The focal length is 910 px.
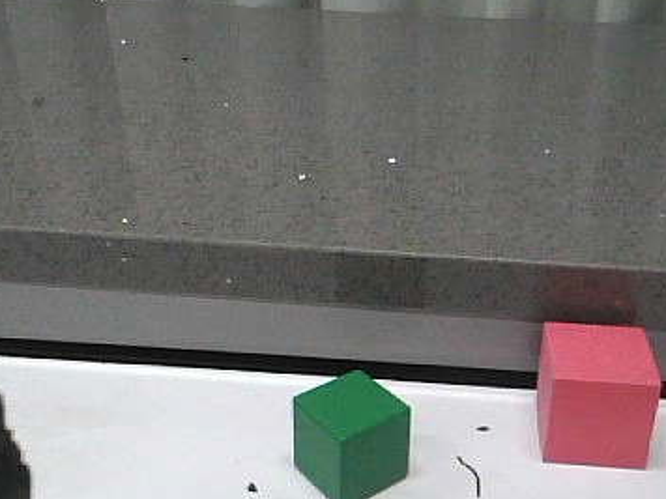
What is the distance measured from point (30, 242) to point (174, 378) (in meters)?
0.13

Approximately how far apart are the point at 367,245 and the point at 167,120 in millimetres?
282

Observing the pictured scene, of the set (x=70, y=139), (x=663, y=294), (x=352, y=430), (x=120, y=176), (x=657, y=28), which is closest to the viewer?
(x=352, y=430)

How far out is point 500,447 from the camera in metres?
0.54

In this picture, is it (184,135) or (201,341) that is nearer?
(201,341)

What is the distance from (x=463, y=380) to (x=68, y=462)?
0.25m

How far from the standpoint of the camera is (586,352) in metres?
0.52

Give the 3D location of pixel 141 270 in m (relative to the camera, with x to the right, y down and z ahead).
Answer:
(-0.123, 0.013, 0.598)

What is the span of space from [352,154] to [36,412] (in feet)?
0.97

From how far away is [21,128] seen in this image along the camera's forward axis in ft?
2.50

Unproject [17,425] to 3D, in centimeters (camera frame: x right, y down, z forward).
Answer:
(-19.1, 10.7, 56.8)

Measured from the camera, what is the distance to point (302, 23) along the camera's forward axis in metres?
1.08

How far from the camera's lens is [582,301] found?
0.56 meters

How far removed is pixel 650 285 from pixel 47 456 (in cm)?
37.1

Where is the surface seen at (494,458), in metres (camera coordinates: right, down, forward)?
(0.095, 0.124, 0.535)

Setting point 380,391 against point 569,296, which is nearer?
point 380,391

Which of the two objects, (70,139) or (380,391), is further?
(70,139)

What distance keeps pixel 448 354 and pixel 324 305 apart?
87 mm

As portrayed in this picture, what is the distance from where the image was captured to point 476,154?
0.71 meters

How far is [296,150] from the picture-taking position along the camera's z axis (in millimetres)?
721

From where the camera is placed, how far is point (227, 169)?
0.69m

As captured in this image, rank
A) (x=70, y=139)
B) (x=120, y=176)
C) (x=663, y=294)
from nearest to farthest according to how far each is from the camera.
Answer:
1. (x=663, y=294)
2. (x=120, y=176)
3. (x=70, y=139)

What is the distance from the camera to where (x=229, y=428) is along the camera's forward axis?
1.846 ft
